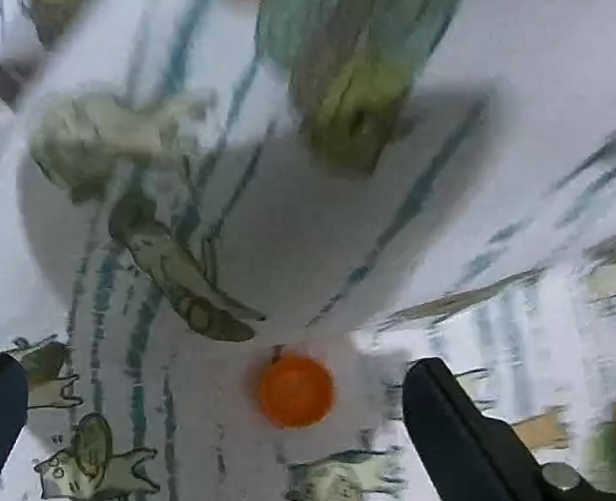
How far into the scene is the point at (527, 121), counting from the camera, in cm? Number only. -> 7.7
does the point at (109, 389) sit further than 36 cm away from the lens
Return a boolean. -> False
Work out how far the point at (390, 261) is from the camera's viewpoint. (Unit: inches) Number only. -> 4.5
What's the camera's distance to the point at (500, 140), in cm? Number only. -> 8.1
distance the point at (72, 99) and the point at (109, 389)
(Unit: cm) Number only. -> 14.5
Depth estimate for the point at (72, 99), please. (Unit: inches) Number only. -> 4.1
